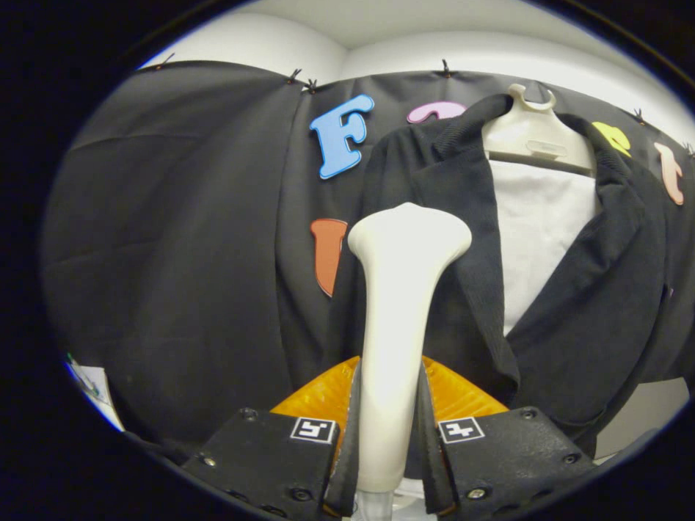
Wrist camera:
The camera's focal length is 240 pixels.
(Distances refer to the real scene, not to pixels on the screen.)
Point (291, 202) and point (519, 111) sit about 76.0cm from each other.
Point (497, 128) and point (504, 218) sit about 12.4cm from each other.
Point (266, 209) and point (510, 298) sit about 78.2cm from each other.
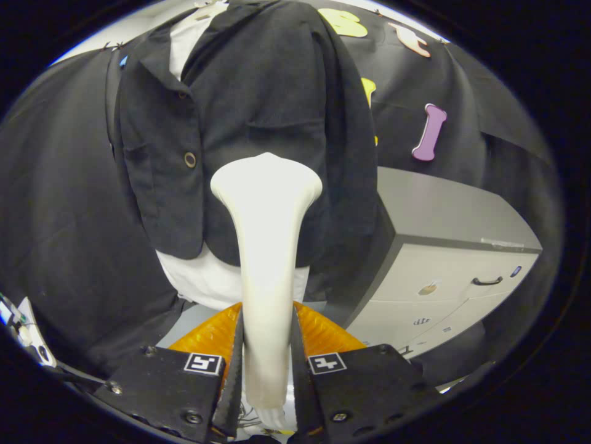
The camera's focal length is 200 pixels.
Point (149, 330) and point (218, 163) sit about 147.7cm from each other.
Point (425, 295) and point (184, 145) sit about 47.5cm from each other.
Point (236, 320) and point (140, 116) sit about 33.6cm from each other.
